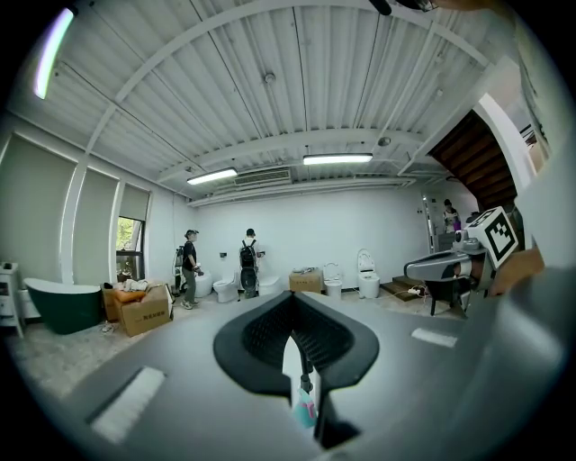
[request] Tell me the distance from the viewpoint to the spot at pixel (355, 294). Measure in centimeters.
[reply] Approximately 258cm
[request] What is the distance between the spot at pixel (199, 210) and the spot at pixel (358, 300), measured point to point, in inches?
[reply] Approximately 185in
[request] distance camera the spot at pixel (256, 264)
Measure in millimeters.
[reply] Approximately 2649mm
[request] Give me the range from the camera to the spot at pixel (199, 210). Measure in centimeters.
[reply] Approximately 362cm
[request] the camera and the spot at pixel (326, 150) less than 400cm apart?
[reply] Yes
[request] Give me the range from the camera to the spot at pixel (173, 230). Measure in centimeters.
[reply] Approximately 282cm
